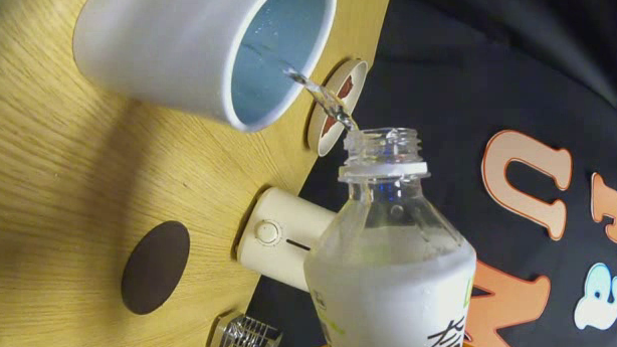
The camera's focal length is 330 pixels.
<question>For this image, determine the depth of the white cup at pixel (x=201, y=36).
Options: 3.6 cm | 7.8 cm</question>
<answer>7.8 cm</answer>
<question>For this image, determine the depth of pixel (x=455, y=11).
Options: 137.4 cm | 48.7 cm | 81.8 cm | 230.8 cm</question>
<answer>81.8 cm</answer>
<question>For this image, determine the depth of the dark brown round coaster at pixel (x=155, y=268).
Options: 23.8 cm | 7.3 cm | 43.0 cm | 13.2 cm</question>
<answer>23.8 cm</answer>
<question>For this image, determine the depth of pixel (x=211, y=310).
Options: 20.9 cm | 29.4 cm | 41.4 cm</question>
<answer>41.4 cm</answer>
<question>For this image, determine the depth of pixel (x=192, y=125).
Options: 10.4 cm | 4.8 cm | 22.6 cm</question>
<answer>22.6 cm</answer>
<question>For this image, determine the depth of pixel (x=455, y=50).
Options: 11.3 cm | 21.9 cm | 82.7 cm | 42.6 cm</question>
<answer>82.7 cm</answer>
